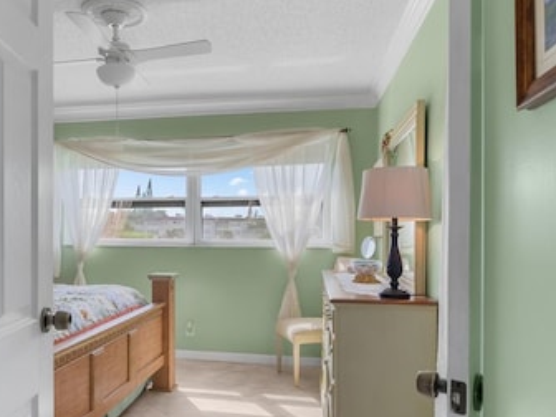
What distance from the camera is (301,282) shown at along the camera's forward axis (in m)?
4.66

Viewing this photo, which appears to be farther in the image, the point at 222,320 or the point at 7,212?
the point at 222,320

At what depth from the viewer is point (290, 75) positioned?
402 centimetres

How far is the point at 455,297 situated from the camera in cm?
96

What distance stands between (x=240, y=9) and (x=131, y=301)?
2.07m

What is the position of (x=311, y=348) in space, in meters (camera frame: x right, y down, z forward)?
(0.29, 1.28, 4.55)

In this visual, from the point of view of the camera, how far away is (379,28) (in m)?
3.16

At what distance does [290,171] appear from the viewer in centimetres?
463

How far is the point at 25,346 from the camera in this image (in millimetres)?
1121

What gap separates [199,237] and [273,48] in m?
2.11

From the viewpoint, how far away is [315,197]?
459 cm

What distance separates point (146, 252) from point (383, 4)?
10.3 ft

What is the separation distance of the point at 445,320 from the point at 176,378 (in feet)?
11.5

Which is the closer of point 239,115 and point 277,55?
point 277,55

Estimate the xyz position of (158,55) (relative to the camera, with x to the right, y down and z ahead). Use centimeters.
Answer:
(-68, -86, 277)

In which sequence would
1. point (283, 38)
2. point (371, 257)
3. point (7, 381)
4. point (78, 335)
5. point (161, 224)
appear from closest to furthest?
point (7, 381) → point (78, 335) → point (283, 38) → point (371, 257) → point (161, 224)

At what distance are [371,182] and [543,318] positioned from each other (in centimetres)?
158

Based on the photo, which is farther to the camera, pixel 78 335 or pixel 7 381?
pixel 78 335

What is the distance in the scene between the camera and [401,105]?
3392mm

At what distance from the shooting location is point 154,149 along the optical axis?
4.71m

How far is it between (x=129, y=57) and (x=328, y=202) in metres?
2.41

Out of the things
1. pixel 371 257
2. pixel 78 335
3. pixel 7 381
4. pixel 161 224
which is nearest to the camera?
pixel 7 381

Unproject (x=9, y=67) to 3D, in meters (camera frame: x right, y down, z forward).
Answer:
(-0.62, -0.33, 1.10)
